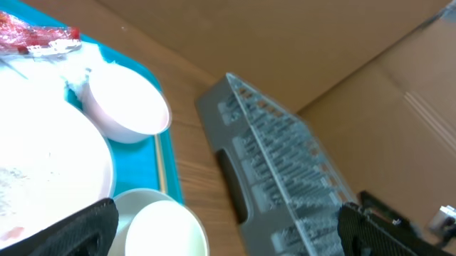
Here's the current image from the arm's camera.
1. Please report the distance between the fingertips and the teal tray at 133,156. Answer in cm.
26.4 centimetres.
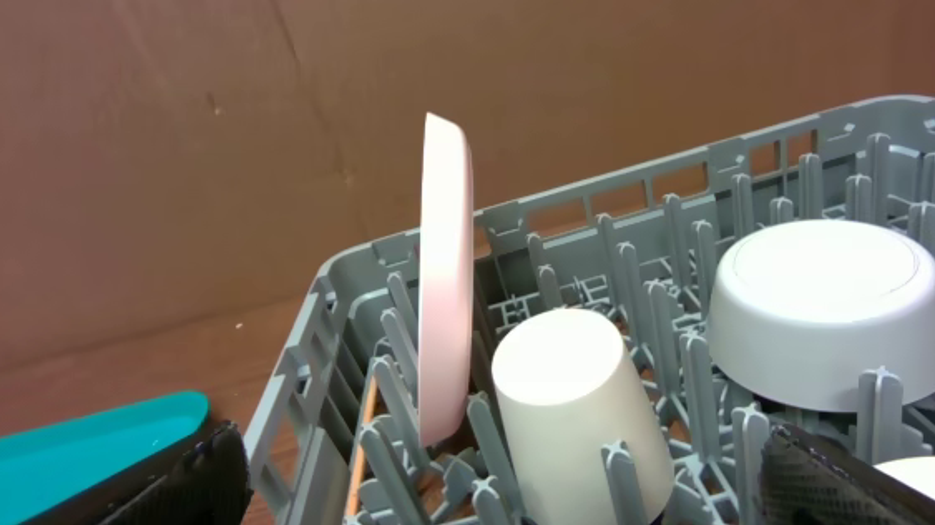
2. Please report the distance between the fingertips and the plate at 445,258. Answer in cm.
13.8 centimetres.
